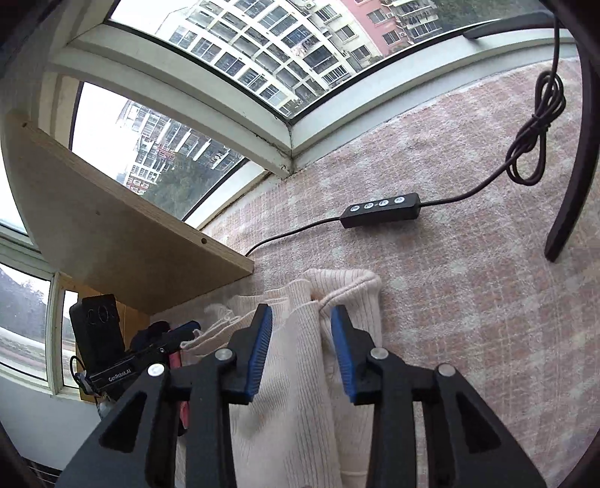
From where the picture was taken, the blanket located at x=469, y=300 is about 117 millimeters away.
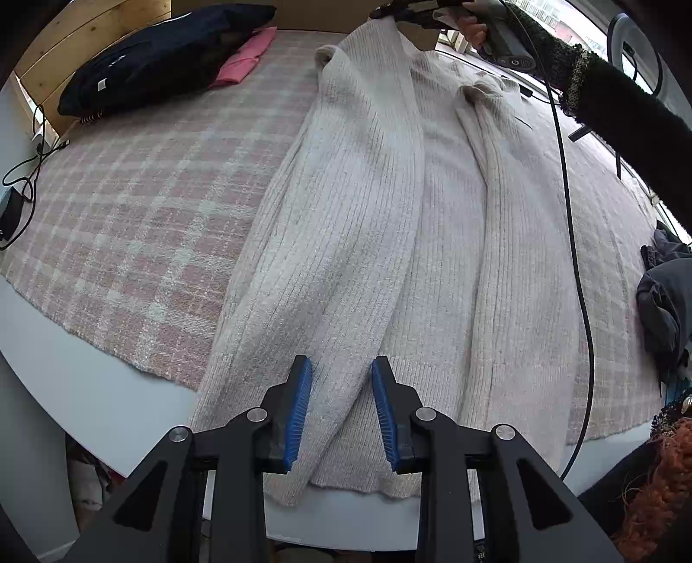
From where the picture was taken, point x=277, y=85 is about 221 millimeters away.
